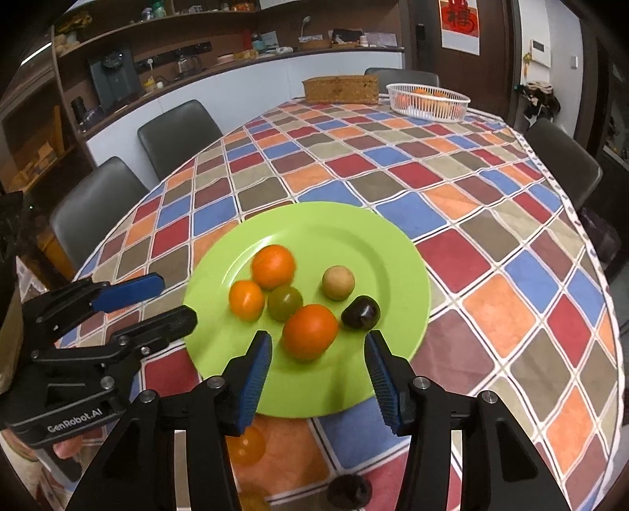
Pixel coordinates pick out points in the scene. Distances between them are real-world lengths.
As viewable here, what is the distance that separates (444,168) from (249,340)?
38.1 cm

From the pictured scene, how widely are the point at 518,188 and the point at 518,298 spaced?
0.833ft

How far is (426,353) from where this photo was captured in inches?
6.60

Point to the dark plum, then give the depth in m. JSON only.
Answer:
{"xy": [361, 313], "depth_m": 0.169}

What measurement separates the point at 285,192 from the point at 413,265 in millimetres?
214

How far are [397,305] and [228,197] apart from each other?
0.981 feet

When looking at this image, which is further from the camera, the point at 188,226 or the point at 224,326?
the point at 188,226

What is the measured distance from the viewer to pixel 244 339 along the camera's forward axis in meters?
0.190

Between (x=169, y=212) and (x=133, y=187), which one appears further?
(x=133, y=187)

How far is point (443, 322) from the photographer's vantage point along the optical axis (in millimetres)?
182

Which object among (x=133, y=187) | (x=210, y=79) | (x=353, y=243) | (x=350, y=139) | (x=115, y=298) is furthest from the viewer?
(x=210, y=79)

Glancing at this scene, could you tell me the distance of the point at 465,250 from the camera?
0.226 m

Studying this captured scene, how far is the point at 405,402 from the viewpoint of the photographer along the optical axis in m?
0.070

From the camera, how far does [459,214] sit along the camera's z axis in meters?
0.264

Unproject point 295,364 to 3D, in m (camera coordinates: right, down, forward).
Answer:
(-0.017, 0.069, 0.169)

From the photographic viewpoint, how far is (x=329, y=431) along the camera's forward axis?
141mm

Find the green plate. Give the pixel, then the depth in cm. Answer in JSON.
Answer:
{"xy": [397, 252], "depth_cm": 21.3}

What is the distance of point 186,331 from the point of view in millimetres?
122

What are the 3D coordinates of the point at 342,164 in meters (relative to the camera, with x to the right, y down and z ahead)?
(0.039, -0.172, 0.366)
